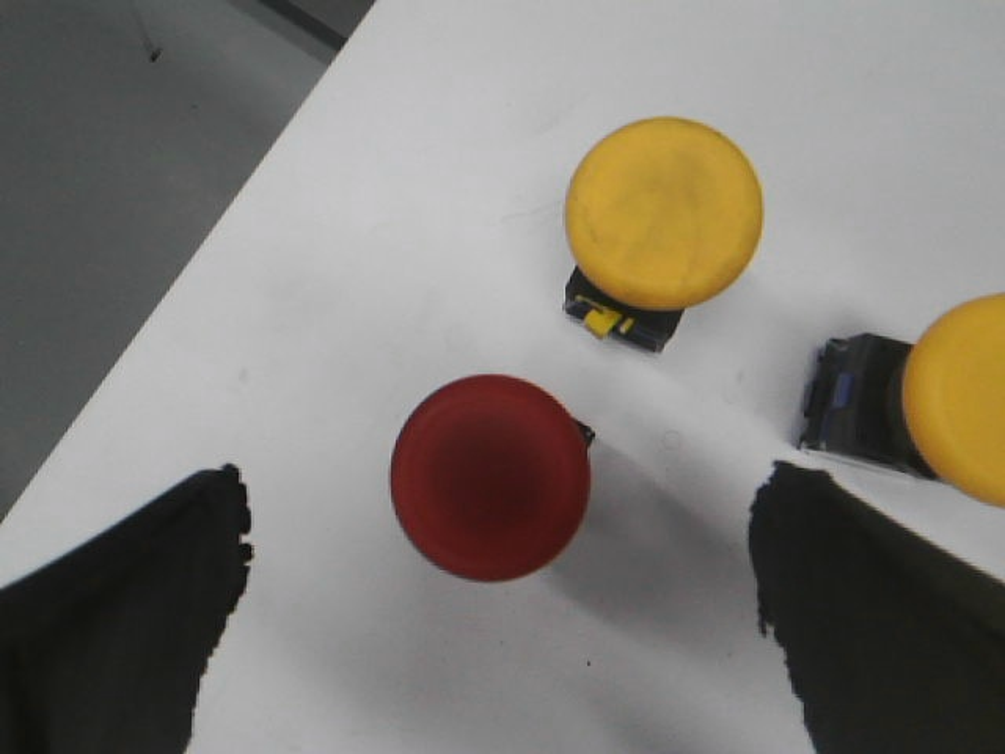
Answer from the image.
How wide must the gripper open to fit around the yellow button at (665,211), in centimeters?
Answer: Approx. 3.8 cm.
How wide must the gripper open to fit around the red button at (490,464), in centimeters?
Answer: Approx. 3.8 cm.
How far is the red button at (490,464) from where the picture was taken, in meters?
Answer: Approx. 0.145 m.
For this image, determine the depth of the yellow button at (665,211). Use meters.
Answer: Approx. 0.149 m.
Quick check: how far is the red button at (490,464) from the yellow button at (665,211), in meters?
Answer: Approx. 0.059 m.
